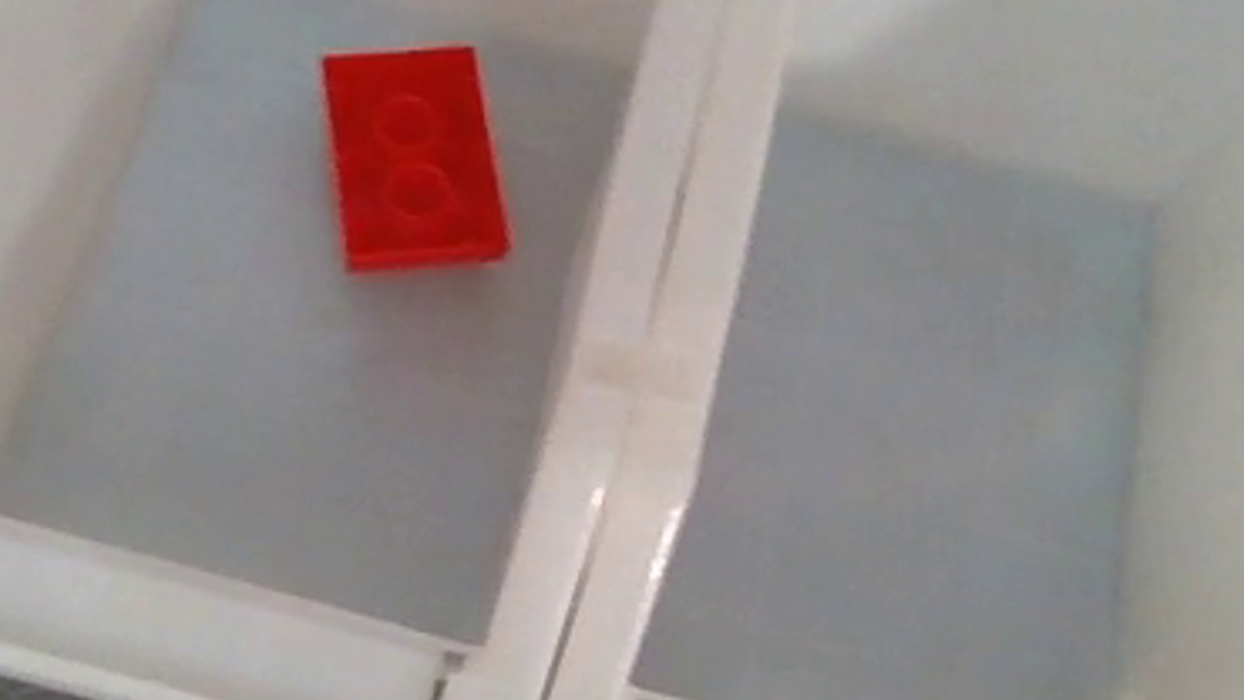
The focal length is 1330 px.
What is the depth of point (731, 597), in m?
0.257
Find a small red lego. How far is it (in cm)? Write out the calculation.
Location: (408, 112)
Endpoints: (333, 166), (494, 149)
Apparent size = √((494 − 333)² + (166 − 149)²) = 162 px
True size ≈ 3.2 cm
Distance = focal length × true size ÷ apparent size = 1330 × 3.2 ÷ 162 = 26.3 cm
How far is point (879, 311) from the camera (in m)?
0.280
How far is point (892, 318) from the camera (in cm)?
28.0
